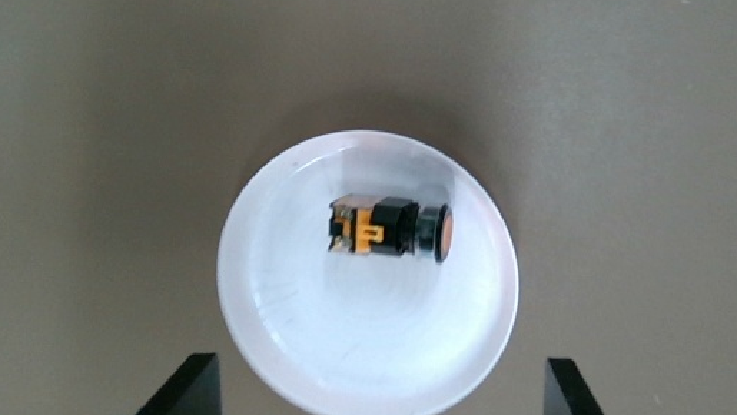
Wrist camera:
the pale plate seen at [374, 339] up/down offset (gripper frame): 2.8 in down.
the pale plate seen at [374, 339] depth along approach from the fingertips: 7.2 in.
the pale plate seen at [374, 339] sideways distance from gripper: 0.8 in left.
